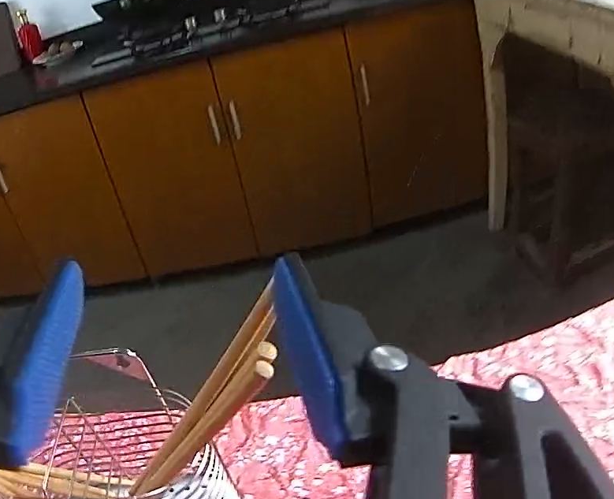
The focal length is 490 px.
distance camera to point 236,161 (m)	1.36
point 402,161 camera distance (m)	1.45
dist point 509,65 to point 42,175 (m)	1.43
camera range to point 60,153 (m)	1.26
